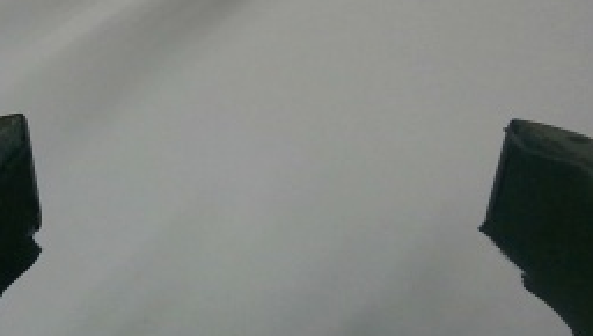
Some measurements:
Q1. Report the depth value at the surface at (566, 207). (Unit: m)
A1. About 0.083m

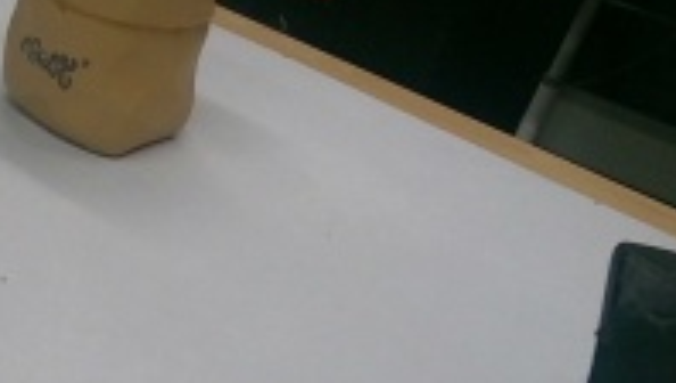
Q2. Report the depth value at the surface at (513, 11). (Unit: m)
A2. About 1.696m

